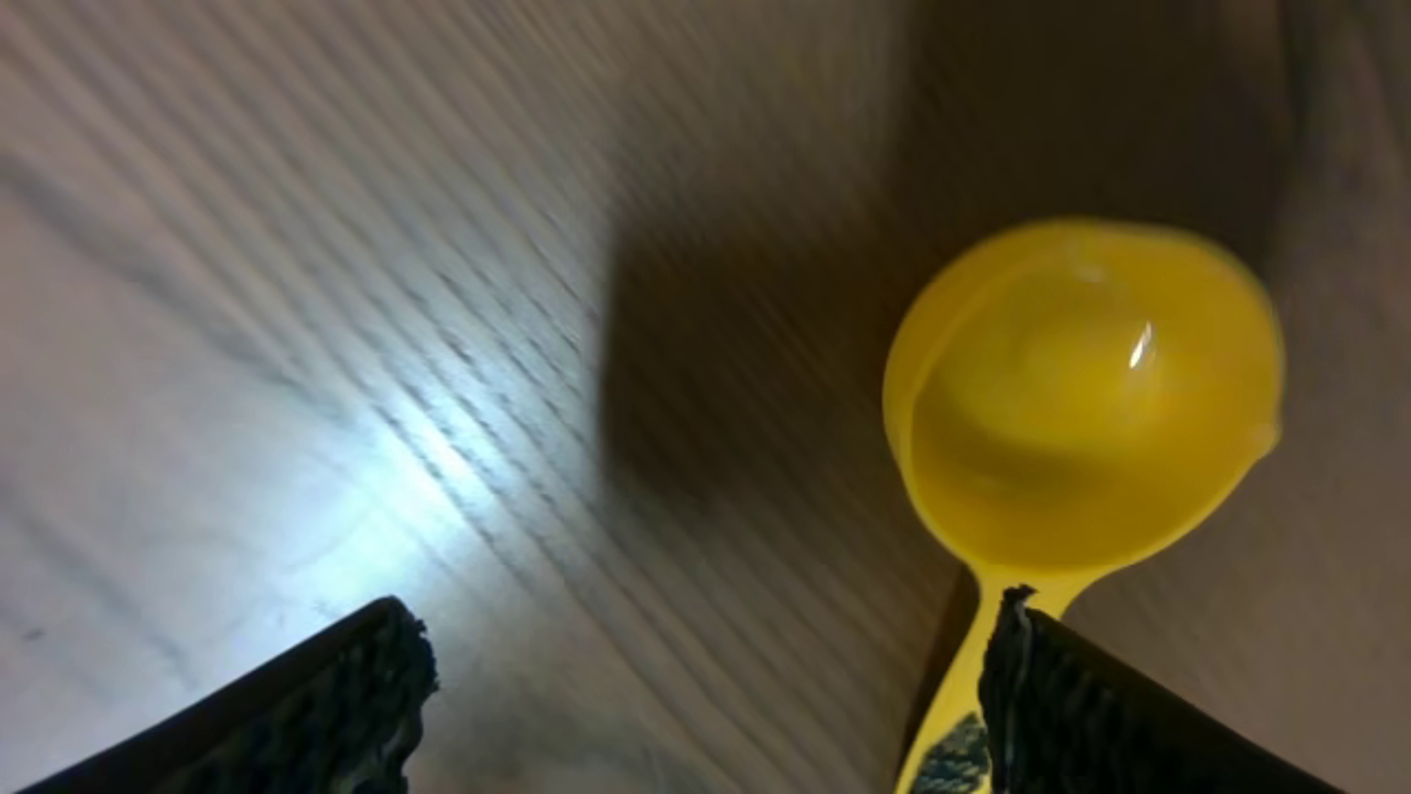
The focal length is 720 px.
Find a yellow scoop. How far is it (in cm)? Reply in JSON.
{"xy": [1085, 365], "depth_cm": 14.1}
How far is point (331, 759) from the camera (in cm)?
7.6
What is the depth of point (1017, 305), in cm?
13.7
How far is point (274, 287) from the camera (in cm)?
14.2
